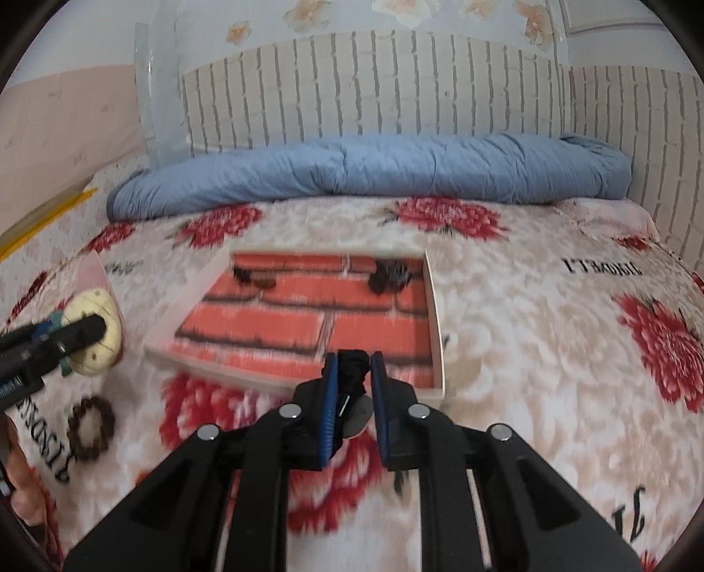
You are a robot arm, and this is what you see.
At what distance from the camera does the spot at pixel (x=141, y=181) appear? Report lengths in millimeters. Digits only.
776
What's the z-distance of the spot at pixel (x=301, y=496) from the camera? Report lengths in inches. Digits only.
6.3
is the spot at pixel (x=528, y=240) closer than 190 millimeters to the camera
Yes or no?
No
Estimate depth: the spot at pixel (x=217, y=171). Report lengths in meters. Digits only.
0.727
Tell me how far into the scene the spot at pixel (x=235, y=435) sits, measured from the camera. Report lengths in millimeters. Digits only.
64
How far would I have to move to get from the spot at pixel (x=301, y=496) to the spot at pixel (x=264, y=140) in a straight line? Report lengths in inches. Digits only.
48.2
